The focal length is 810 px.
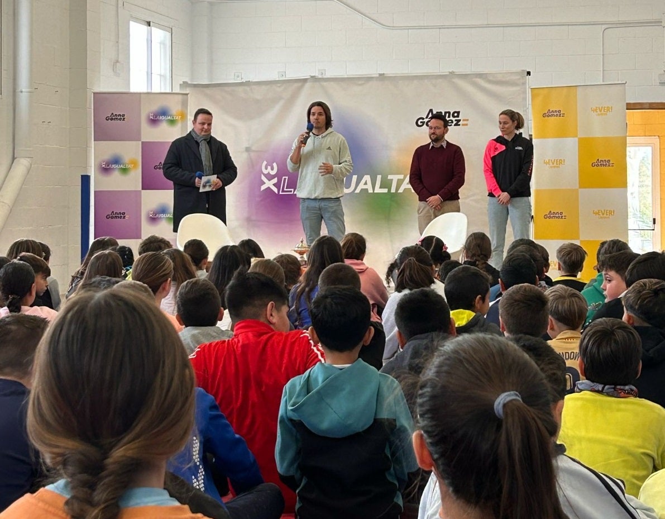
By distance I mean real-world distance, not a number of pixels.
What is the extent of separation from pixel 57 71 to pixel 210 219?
6.66ft

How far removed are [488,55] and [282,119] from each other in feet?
8.79

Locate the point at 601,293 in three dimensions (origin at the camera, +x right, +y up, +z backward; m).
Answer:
(1.25, -0.16, -3.73)

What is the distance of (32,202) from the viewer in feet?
21.7

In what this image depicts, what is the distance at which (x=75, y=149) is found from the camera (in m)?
7.15

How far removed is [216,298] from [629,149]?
26.9 feet

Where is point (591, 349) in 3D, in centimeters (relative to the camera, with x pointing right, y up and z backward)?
(61, -21, -190)

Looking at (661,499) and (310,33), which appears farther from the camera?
(310,33)

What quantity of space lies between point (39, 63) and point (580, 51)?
555cm

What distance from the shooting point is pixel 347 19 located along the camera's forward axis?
30.4 ft

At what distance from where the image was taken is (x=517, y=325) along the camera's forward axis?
259 centimetres

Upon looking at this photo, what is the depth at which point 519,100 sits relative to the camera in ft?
23.7

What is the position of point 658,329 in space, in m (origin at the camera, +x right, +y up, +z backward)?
(1.01, -0.22, -2.50)

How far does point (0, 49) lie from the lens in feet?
20.7

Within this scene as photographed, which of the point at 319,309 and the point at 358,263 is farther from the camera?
the point at 358,263

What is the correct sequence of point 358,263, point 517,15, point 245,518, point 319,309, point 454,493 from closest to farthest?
point 454,493 < point 245,518 < point 319,309 < point 358,263 < point 517,15

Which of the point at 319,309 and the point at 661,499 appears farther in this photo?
the point at 319,309

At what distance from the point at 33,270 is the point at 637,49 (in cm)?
737

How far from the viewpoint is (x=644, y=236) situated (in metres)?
9.73

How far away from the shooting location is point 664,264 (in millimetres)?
3215

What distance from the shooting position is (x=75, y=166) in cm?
716

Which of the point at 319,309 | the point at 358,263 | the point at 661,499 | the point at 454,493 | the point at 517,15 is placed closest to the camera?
the point at 454,493

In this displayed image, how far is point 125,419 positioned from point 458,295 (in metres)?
2.26
